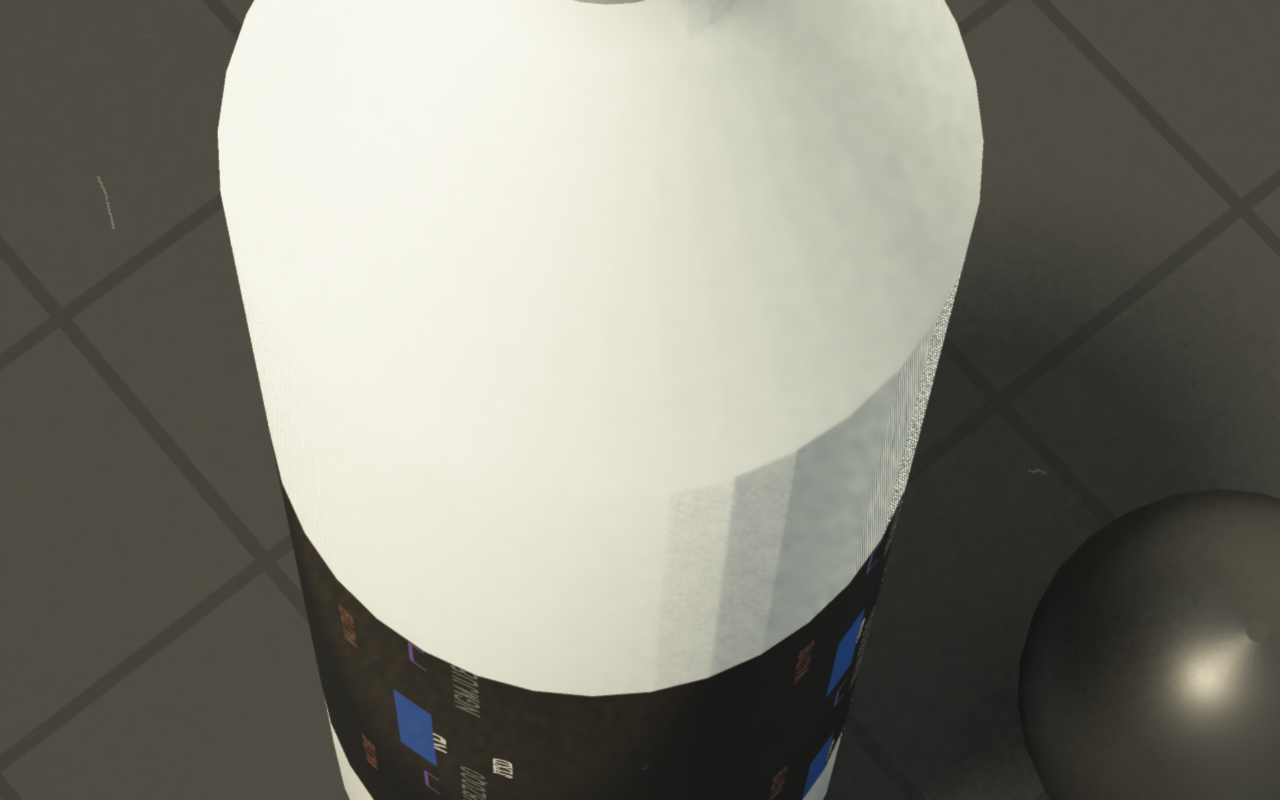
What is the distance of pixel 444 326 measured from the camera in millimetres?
402

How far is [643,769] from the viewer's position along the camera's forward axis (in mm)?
522

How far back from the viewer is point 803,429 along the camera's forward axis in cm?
41.5

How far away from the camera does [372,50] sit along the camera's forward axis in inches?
15.51

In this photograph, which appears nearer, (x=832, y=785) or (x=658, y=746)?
(x=658, y=746)

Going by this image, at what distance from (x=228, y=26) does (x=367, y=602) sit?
23.0 centimetres

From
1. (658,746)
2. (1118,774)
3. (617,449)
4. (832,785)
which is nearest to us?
(617,449)

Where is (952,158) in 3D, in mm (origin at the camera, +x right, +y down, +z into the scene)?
(35, -27, 421)

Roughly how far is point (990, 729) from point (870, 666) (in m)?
0.02

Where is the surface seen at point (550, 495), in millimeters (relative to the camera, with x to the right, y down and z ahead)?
(-10, 11, 415)

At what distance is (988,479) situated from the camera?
0.66 metres

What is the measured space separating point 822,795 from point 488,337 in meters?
0.25

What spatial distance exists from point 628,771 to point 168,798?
142 mm

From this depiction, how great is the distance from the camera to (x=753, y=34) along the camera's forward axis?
0.38 m

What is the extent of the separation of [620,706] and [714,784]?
0.06 metres

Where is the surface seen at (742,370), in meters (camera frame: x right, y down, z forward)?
(0.011, -0.003, 0.406)

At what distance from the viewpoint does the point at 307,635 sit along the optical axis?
650mm

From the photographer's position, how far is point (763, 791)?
565 millimetres

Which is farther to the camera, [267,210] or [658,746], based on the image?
[658,746]

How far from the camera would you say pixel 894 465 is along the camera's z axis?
46.4 centimetres

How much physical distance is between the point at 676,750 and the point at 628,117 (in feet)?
0.52

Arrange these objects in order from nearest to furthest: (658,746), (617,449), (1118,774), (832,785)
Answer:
(617,449) → (658,746) → (1118,774) → (832,785)
